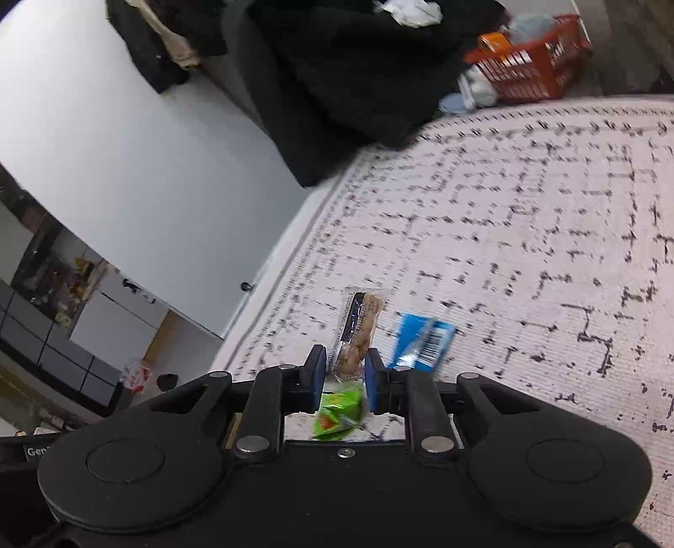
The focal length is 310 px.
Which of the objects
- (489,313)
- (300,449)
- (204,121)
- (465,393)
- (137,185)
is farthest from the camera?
(204,121)

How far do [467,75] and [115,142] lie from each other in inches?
50.28

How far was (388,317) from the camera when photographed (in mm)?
268

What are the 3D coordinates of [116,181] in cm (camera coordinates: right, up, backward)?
(-92.0, 38.8, -96.8)

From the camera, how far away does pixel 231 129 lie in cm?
126.0

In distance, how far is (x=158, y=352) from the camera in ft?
6.802

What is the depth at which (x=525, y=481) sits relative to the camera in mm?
40

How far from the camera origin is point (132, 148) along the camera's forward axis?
99.0cm

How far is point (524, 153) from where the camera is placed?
0.249 m

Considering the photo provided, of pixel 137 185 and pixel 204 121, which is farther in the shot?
pixel 204 121

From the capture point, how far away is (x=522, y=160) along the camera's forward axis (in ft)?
0.812

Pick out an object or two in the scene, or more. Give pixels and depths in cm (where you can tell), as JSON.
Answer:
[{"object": "red basket", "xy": [531, 72], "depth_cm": 26.2}, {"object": "green packet", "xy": [339, 411], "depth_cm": 22.0}, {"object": "white mattress", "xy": [527, 211], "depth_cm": 22.0}, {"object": "blue packet", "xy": [423, 339], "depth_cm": 21.5}, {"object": "clear-wrapped brown pastry snack", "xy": [358, 333]}]

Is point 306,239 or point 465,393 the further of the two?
point 306,239

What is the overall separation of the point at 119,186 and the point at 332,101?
1083mm

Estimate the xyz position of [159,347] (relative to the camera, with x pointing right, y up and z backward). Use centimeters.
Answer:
(-146.2, -54.0, -210.3)

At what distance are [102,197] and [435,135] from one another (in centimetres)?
123.2

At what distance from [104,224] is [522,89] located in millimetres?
1351

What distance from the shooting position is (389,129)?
378 millimetres
